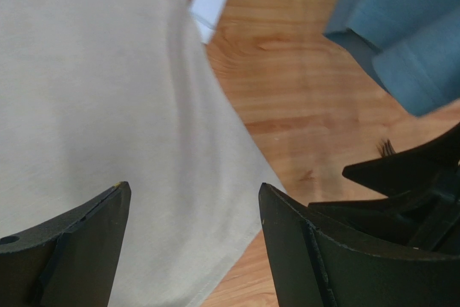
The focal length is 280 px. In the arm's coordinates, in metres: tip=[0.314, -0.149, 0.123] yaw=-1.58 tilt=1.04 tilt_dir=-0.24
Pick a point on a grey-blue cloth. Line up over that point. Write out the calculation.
Grey-blue cloth: at (410, 62)
Where the gripper would land: (150, 190)
Gap right in the picture ≈ 0.141 m
Gap up in the picture ≈ 0.087 m
Picture right, in the arm's axes = (cos(yaw), sin(yaw)) = (cos(-1.58), sin(-1.58)) = (-0.009, -1.000)
Picture up, in the arm's axes = (-sin(yaw), cos(yaw)) = (1.000, -0.009)
Move = gap right · picture right + gap up · picture up = 0.141 · (-0.009, -1.000) + 0.087 · (1.000, -0.009) = (0.086, -0.142) m
Target = tip + move = (0.314, -0.149) + (0.086, -0.142) = (0.400, -0.291) m
Distance to move = √(0.086² + (-0.142)²) = 0.166 m
Lined up already (within 0.02 m)? 0.166 ≥ 0.02, so no
